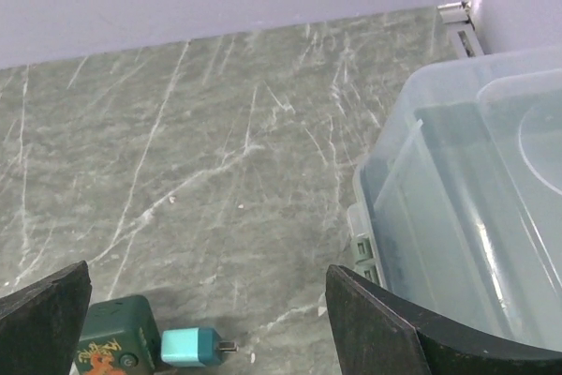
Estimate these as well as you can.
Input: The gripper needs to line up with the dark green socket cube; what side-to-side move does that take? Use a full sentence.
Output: Compared with the fingertips, the dark green socket cube sits off to the side by 76mm left.
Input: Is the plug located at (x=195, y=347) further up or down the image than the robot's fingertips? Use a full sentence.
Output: The plug located at (x=195, y=347) is further down in the image.
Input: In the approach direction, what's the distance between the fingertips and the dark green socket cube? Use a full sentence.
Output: Along where the gripper points, the separation between its tips and the dark green socket cube is 43mm.
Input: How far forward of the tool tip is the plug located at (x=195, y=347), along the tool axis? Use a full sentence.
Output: The approach depth from the fingertips to the plug located at (x=195, y=347) is about 53mm.
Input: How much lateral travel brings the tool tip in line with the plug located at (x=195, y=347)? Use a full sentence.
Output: Relative to the jaws, the side-to-side position of the plug located at (x=195, y=347) is 18mm left.
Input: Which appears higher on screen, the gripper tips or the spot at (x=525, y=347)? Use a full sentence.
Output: The gripper tips are higher in the frame.
